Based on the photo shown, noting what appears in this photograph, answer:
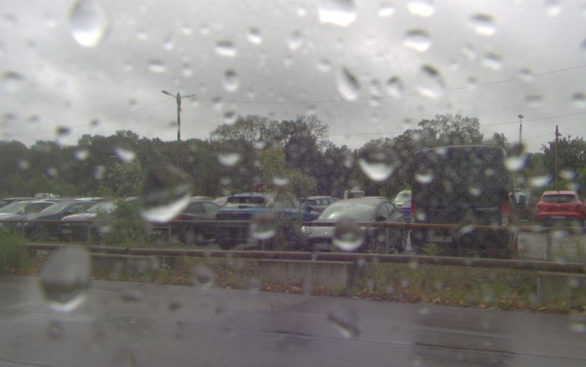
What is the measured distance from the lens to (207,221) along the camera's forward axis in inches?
477

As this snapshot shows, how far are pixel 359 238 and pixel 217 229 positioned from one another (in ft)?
13.9

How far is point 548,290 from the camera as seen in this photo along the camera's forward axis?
231 inches

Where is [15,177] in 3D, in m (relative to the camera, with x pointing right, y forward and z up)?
(-23.51, 42.30, 0.46)

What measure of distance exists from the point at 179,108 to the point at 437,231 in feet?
89.8

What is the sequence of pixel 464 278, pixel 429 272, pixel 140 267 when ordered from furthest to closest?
pixel 140 267
pixel 429 272
pixel 464 278

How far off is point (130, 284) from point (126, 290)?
2.08ft

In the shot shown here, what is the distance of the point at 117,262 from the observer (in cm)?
946

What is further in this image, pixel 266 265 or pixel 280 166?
pixel 280 166

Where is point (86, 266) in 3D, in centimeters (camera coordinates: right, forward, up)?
(-416, 994, -160)

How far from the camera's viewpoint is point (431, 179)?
1006 cm

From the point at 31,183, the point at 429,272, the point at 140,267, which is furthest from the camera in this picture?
the point at 31,183

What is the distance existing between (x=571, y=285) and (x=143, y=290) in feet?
21.1

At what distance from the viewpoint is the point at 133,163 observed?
13.2 meters

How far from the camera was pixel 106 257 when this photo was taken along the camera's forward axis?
9.56 m

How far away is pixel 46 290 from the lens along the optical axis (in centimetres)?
783

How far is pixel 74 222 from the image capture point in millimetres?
15089

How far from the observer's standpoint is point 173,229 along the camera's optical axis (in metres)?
14.2

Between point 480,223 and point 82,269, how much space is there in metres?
7.94

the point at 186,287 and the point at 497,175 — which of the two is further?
the point at 497,175

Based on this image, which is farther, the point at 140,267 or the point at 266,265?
the point at 140,267

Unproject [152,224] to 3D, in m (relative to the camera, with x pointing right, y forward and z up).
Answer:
(-3.60, 12.74, -1.02)

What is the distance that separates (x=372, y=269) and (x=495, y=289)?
72.2 inches
